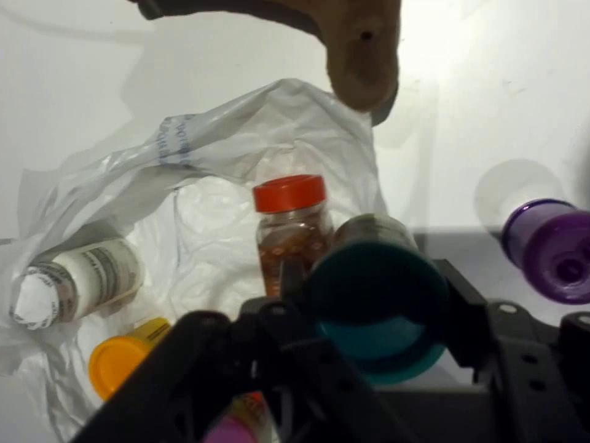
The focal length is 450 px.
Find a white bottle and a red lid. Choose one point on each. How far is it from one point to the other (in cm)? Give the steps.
White bottle: pixel (78, 279), depth ≈ 27.8 cm
Red lid: pixel (291, 192), depth ≈ 25.8 cm
Offset across the image ≈ 14.1 cm
Depth offset = 27.8 - 25.8 = 2.0 cm
Distance = sqrt(offset across the image^2 + depth offset^2) = sqrt(14.1^2 + 2.0^2) = 14.2 cm
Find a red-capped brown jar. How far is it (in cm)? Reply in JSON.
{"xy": [294, 228], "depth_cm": 26.1}
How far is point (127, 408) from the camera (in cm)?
8.7
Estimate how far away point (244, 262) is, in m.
0.31
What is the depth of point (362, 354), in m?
0.15
